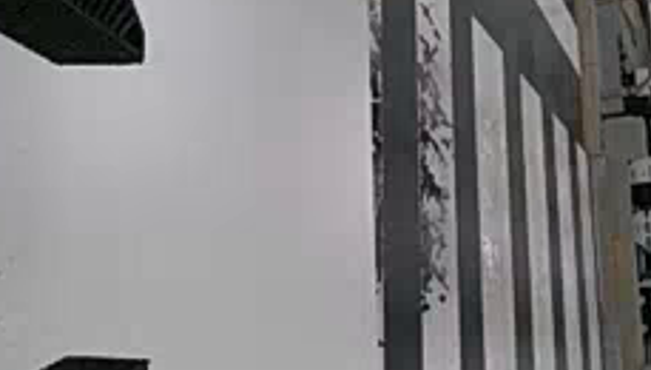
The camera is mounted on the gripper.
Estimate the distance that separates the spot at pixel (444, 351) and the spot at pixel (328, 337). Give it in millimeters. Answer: 2221
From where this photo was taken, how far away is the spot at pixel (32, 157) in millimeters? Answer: 339
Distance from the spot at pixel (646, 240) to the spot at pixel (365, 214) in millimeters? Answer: 8923
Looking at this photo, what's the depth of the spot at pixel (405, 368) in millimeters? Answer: 2282
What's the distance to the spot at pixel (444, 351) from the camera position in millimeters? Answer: 2625
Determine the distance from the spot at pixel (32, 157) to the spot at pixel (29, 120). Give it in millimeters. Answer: 20
